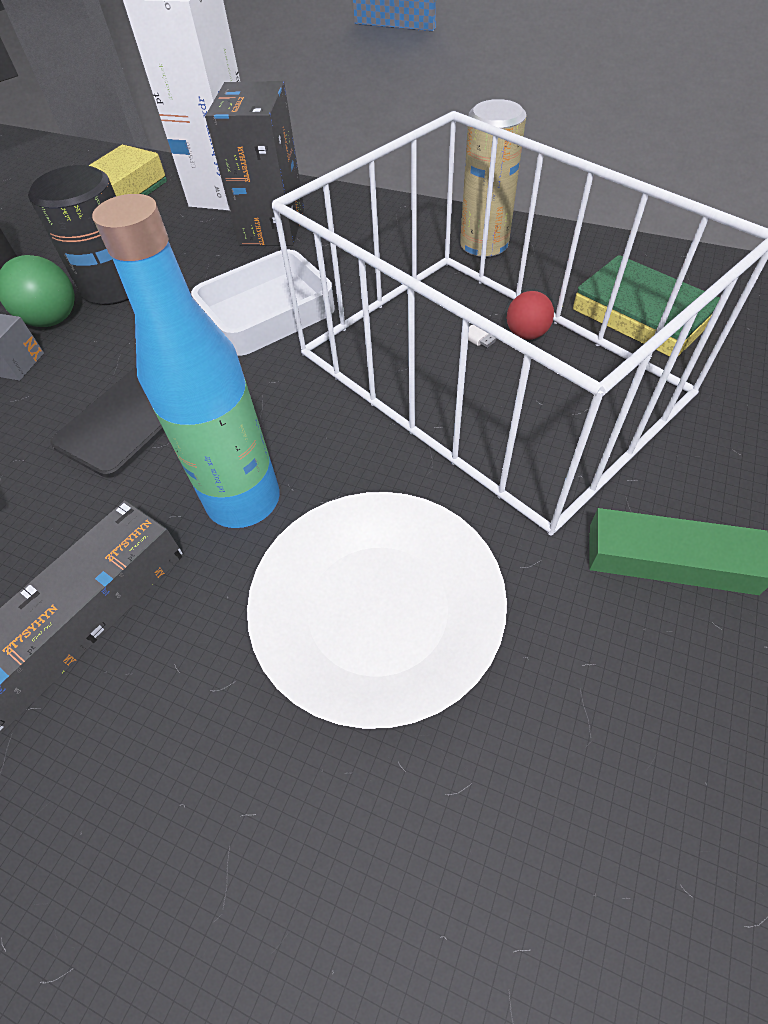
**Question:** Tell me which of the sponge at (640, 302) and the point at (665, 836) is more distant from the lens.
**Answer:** The sponge at (640, 302).

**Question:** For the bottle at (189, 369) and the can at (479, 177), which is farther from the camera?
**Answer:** The can.

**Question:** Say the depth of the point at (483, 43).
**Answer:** 259.0 centimeters.

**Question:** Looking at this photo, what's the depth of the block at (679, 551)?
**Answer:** 39.8 centimeters.

